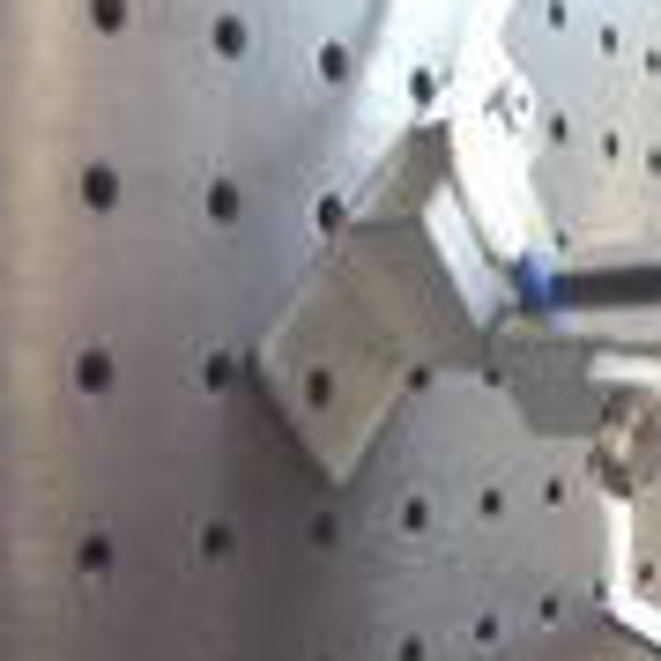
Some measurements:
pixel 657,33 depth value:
23 centimetres
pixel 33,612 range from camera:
12 centimetres
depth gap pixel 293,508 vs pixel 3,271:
3 centimetres
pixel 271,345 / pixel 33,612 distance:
6 centimetres
